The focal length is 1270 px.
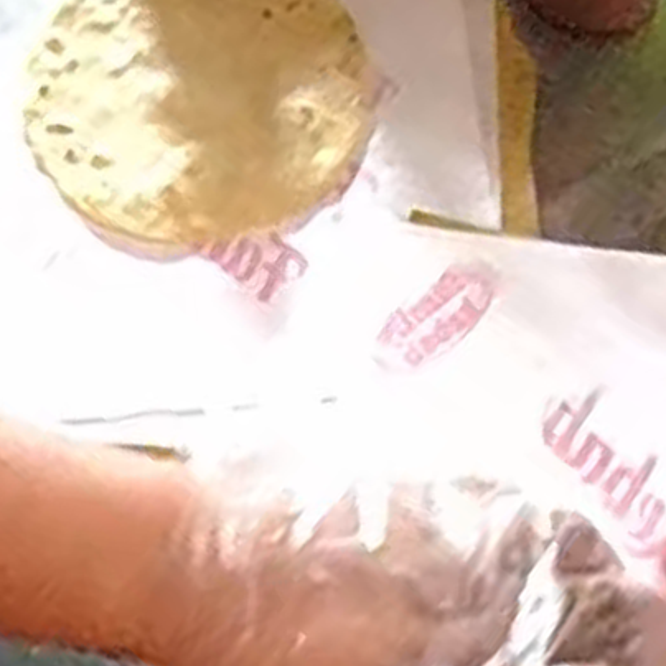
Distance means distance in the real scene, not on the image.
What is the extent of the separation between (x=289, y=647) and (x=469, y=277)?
0.551 ft

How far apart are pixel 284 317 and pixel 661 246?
14.8 centimetres

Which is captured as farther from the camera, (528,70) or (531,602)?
(528,70)

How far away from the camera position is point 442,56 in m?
0.522

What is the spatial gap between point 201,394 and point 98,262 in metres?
0.070

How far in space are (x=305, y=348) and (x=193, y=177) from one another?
86mm

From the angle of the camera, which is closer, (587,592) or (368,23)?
(587,592)

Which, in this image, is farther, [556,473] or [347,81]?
[347,81]

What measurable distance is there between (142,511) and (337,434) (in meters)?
0.111

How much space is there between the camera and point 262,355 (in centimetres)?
48.2

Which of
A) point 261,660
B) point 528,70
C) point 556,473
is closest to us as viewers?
point 261,660

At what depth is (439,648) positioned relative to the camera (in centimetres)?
38.3

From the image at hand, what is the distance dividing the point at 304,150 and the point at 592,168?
115mm

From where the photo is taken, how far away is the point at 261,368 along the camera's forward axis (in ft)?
1.572

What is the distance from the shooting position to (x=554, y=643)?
389 mm

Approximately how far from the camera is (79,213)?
50.2 cm

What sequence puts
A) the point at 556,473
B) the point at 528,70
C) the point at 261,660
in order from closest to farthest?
the point at 261,660
the point at 556,473
the point at 528,70

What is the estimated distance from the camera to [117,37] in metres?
0.531

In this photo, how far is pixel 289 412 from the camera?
0.472 m

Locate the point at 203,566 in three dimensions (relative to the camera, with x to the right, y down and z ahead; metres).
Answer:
(-0.038, 0.067, 0.377)

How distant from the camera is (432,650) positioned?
38.3cm

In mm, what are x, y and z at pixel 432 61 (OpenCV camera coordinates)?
(42, -112, 522)

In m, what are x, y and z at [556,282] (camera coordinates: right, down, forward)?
(0.084, -0.019, 0.486)
